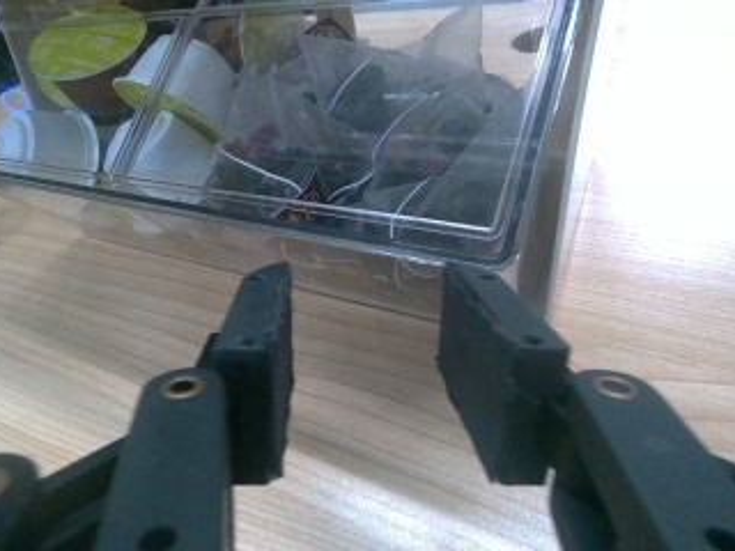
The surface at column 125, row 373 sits 7.9 inches from the camera.
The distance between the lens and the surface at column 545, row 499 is 5.8 inches.
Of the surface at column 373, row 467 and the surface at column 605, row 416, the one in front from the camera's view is the surface at column 605, row 416.
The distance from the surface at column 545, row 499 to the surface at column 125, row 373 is 6.5 inches.
